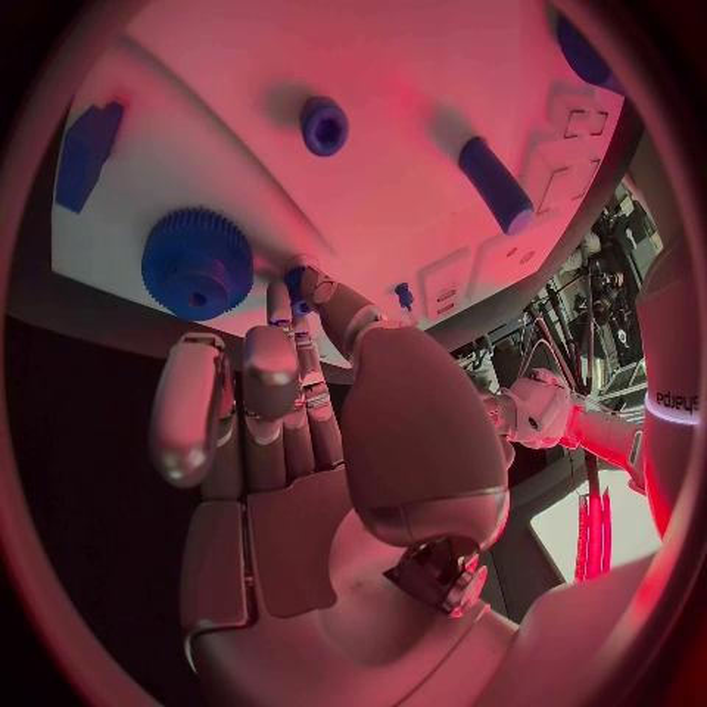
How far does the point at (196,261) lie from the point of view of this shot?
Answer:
about 7.0 cm
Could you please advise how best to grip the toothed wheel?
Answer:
Grip it gently by its central hub.
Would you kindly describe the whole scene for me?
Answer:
A robotic hand with several jointed fingers reaches toward a pale work surface holding various blue parts. The view is circular, as if through a fisheye lens. Another robot arm and some cluttered equipment can be seen on the right.
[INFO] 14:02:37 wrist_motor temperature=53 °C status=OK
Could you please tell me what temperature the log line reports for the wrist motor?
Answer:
53 °C
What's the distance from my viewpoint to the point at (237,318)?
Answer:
about 14.1 cm
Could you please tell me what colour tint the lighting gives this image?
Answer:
The lighting gives the scene a strong red-pink tint.
